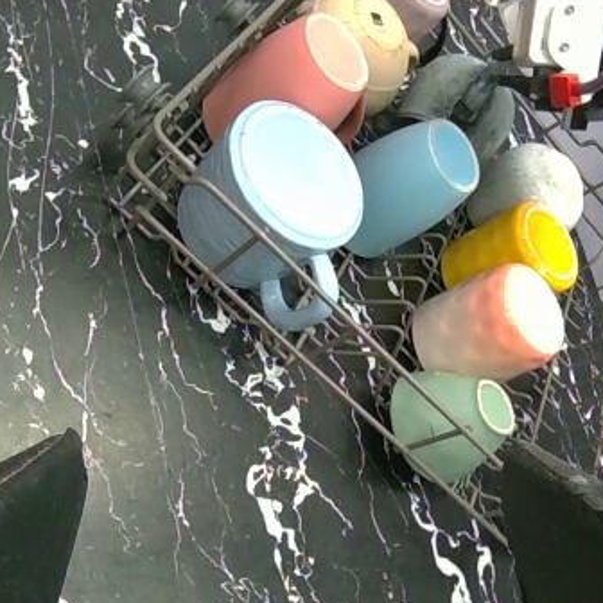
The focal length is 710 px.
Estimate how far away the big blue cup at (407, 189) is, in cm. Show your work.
Real span ~ 7.3 cm
Endpoints: (380, 141), (428, 227)
Span in the image = sqrt((428 - 380)**2 + (227 - 141)**2) = 98 px
Depth = focal length * real span / span in the image = 710 * 7.3 / 98 = 52.9 cm
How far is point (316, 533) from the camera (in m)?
0.478
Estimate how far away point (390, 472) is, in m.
0.535
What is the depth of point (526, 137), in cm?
82.1
